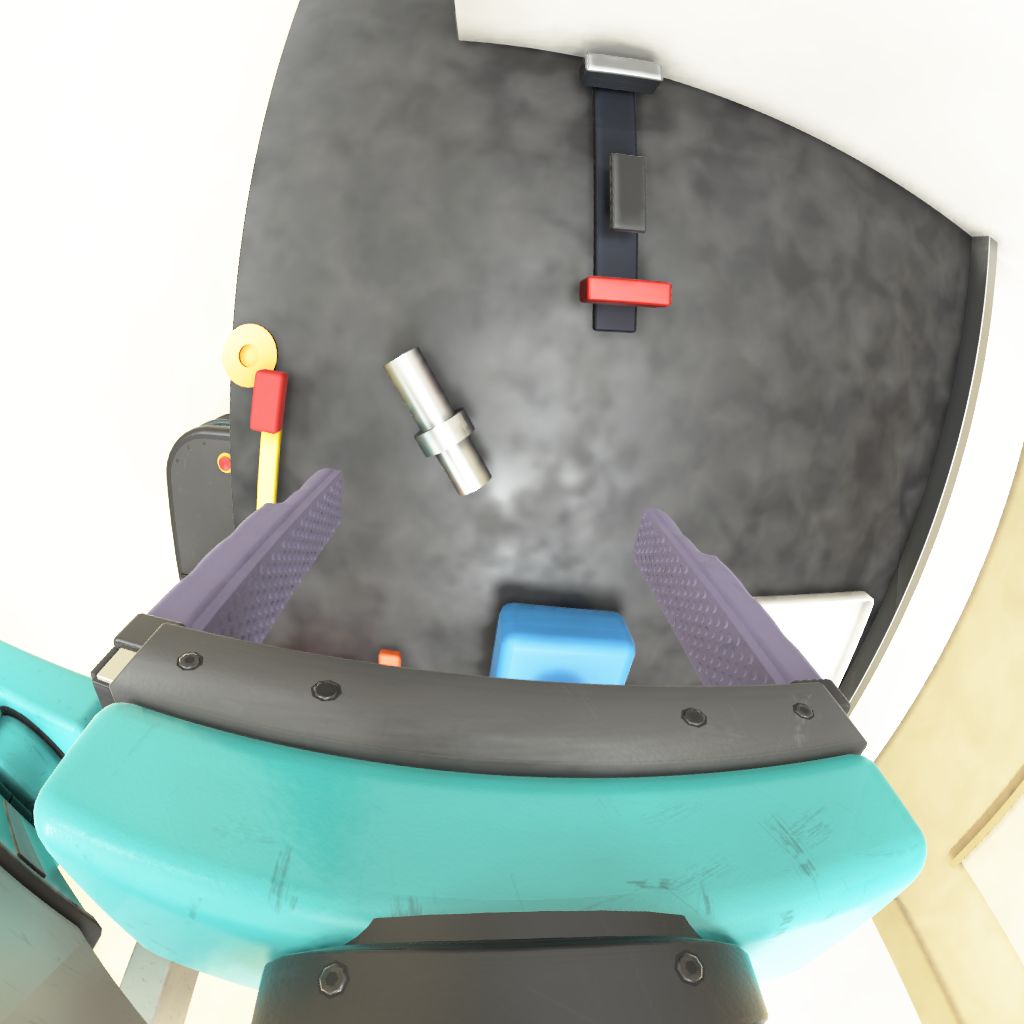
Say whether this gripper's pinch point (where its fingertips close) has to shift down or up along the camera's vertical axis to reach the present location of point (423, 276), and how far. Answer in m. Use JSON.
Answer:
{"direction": "up", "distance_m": 0.183}

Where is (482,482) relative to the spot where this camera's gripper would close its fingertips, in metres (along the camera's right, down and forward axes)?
(-0.014, -0.024, 0.166)

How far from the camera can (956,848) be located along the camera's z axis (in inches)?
49.08

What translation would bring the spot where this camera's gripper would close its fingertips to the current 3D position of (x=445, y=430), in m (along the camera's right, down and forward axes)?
(-0.039, -0.060, 0.141)

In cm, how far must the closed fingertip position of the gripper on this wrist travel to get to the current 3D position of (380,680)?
13.9

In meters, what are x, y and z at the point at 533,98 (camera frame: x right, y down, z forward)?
(0.017, -0.327, 0.295)

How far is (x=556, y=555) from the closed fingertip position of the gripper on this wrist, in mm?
238

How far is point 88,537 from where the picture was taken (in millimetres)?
1328

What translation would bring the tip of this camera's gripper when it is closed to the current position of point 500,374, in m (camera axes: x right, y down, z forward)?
(-0.001, -0.110, 0.170)

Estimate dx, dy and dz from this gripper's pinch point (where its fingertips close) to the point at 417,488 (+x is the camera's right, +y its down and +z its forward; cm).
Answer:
(-7.1, -2.1, 20.1)

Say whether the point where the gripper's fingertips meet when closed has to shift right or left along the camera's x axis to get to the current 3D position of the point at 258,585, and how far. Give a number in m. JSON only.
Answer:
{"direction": "left", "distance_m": 0.058}

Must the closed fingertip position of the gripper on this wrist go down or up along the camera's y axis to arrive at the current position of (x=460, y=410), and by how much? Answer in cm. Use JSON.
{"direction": "up", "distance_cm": 7.7}

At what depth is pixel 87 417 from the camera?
117.9cm

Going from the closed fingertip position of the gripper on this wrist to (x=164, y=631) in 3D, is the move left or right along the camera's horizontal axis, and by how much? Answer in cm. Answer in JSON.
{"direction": "left", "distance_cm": 5.2}

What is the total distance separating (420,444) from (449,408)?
34mm

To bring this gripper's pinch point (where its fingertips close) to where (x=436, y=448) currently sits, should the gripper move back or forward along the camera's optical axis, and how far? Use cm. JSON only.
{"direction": "forward", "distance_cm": 14.6}

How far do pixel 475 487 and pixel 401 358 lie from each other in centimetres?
11.1

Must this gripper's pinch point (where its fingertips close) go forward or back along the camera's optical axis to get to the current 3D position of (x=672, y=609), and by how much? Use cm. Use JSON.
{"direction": "back", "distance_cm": 4.3}

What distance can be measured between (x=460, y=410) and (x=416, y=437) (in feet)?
0.126

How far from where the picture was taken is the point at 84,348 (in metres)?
1.098
